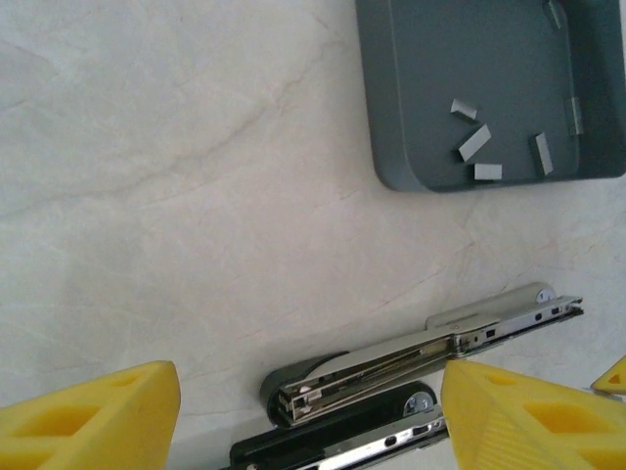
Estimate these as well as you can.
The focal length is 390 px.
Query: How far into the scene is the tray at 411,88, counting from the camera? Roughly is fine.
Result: Roughly 0.28 meters from the viewpoint.
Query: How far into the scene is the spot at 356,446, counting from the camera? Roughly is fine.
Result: Roughly 0.22 meters from the viewpoint.
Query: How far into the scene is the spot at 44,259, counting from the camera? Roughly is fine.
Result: Roughly 0.18 meters from the viewpoint.
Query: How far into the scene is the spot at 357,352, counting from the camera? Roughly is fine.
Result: Roughly 0.25 meters from the viewpoint.
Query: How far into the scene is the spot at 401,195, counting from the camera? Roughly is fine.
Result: Roughly 0.28 meters from the viewpoint.
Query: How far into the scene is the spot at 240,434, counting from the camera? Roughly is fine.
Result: Roughly 0.22 meters from the viewpoint.
